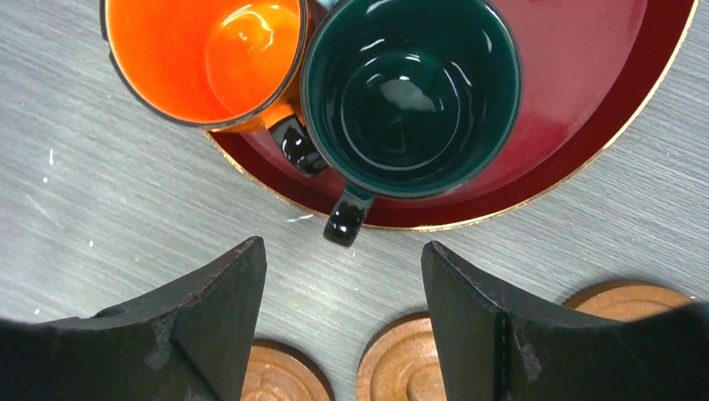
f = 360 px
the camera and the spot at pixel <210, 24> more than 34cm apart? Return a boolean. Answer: False
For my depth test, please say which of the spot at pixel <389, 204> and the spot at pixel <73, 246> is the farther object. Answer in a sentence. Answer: That would be the spot at pixel <73, 246>.
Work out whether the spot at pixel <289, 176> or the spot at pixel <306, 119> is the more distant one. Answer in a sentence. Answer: My answer is the spot at pixel <289, 176>.
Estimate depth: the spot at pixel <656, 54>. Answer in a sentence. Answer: I'd estimate 19.5cm.
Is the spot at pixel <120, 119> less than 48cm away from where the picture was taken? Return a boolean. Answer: True
